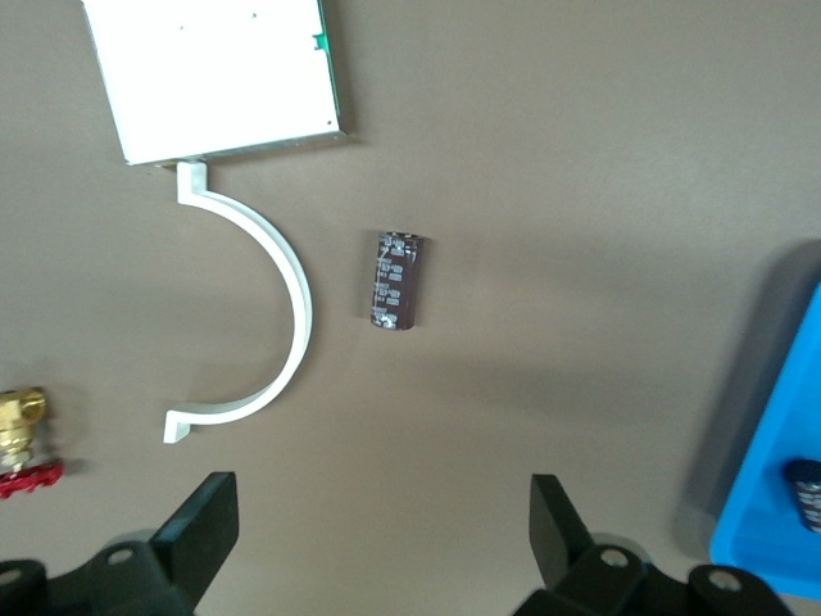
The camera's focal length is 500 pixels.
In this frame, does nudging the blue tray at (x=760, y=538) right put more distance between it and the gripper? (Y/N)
Y.
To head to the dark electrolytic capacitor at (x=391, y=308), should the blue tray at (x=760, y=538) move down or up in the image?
up
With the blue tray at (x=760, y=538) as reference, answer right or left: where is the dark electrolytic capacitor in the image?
left
